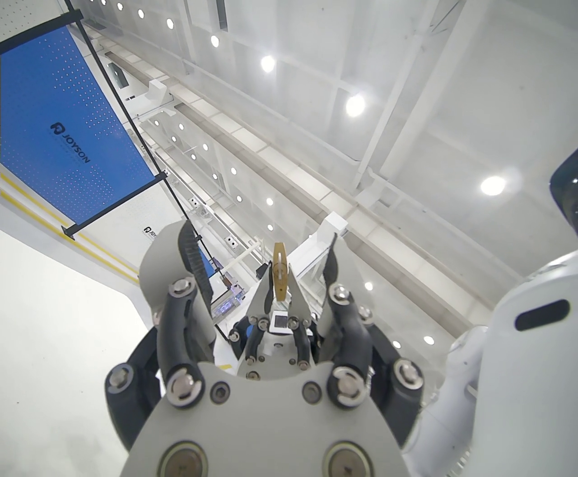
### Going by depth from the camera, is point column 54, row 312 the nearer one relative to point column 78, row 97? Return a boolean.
True

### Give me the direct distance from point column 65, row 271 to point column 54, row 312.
6.1 inches.

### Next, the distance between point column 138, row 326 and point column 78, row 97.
73.9 inches.

